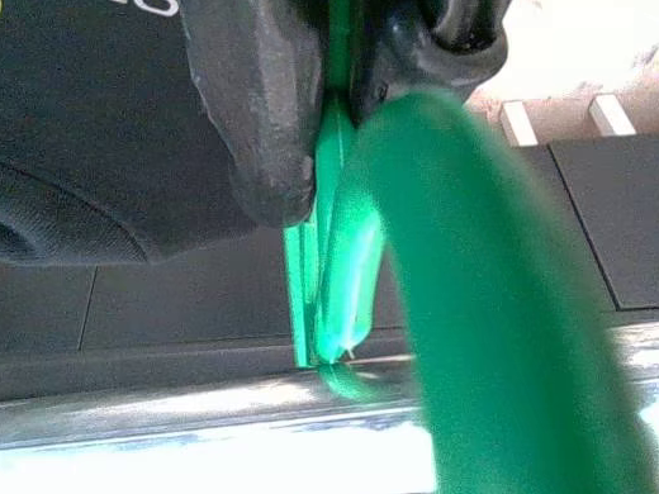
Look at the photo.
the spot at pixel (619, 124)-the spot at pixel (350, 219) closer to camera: the spot at pixel (350, 219)
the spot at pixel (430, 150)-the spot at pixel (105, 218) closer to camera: the spot at pixel (430, 150)
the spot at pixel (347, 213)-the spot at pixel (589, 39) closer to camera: the spot at pixel (347, 213)
